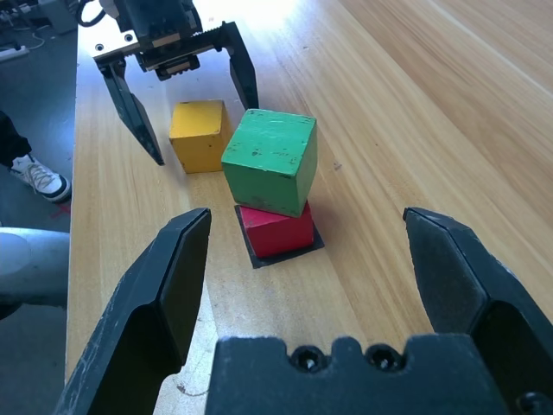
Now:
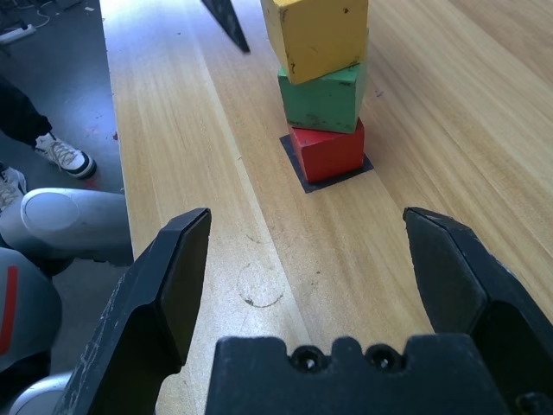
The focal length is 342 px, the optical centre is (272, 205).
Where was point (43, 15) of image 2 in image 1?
[38, 38]
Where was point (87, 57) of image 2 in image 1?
hidden
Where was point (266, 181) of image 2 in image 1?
[215, 251]
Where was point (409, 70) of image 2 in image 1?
[368, 145]
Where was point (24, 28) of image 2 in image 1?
[17, 48]
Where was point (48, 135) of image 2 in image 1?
[27, 157]
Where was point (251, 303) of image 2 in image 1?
[183, 390]
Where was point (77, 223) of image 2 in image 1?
[30, 265]
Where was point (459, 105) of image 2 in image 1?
[413, 186]
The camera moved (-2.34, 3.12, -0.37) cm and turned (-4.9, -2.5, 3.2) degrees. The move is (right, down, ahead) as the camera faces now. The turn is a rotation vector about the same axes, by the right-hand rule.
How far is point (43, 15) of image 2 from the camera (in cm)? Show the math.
Match in image 1: (38, 38)
Lens distortion: small
Without the rotation = (38, 38) rotated by (4.9, 2.5, -3.2) degrees = (40, 19)
Parallax in y = 19 − 15 = 4 px, too small to triangulate
Depth ≈ 208.5 cm
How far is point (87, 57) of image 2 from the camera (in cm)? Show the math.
Match in image 1: hidden, so can't triangulate
Depth ≈ 179.0 cm
